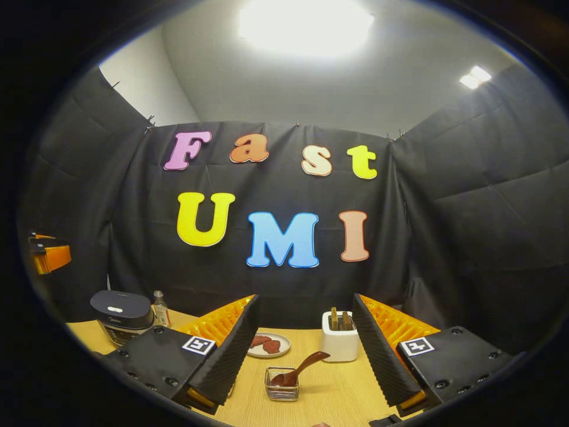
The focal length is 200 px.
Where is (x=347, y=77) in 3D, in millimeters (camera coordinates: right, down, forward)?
(664, -1844, 1601)

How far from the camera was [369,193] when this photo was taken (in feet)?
3.379

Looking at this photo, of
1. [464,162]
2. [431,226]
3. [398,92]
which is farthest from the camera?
[398,92]

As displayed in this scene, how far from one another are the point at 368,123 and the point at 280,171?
6.826 feet

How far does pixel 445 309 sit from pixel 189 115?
12.115 ft

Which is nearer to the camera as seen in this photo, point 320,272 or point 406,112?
point 320,272

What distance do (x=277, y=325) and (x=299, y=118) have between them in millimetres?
2771

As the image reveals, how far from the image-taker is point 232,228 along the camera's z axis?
96.0 centimetres

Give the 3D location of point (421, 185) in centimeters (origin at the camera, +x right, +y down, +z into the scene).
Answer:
(76.5, -18.9, 85.9)

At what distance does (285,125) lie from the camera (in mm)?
1182

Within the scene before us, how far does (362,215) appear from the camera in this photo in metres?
0.980

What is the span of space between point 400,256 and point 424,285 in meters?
0.234

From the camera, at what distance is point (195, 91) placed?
1.981 m

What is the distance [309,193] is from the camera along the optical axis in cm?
102.7

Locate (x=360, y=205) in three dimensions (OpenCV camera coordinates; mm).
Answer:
(421, -52, 1005)

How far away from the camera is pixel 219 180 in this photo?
101.8 cm

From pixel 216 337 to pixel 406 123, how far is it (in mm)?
3060

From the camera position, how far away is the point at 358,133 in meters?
1.205

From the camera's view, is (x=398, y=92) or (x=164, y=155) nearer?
(x=164, y=155)

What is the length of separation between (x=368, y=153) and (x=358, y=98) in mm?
1483

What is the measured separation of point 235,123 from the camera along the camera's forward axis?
1.151 meters

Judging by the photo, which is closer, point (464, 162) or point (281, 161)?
point (464, 162)

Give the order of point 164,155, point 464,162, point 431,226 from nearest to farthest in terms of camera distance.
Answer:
point 464,162 < point 431,226 < point 164,155
